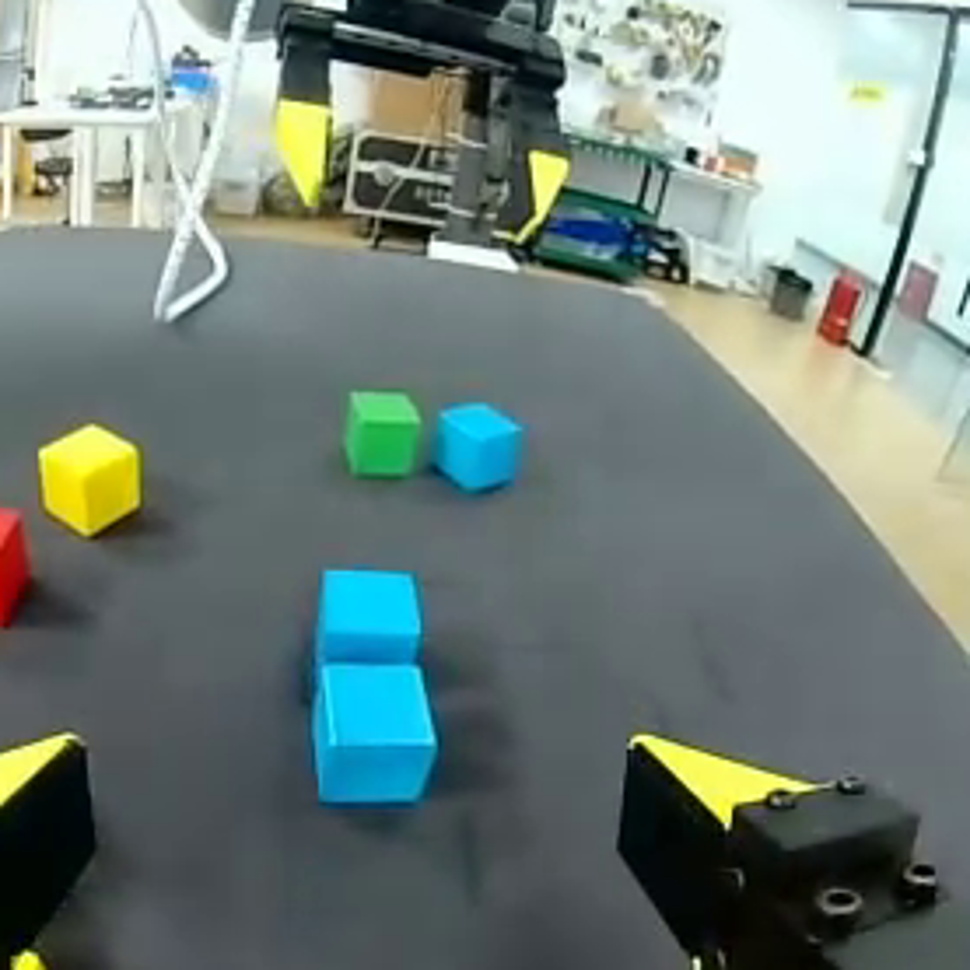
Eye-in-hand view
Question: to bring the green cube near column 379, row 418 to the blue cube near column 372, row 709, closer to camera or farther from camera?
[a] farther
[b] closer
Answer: b

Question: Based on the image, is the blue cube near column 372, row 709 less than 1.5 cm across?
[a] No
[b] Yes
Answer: a

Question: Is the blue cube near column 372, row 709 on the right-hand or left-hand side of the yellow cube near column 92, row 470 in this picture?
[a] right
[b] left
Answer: a

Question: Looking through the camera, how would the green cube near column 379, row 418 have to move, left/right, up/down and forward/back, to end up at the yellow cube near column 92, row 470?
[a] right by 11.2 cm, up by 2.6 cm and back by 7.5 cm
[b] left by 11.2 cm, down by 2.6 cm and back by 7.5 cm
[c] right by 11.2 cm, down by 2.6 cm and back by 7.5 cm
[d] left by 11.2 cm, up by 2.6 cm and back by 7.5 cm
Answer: b

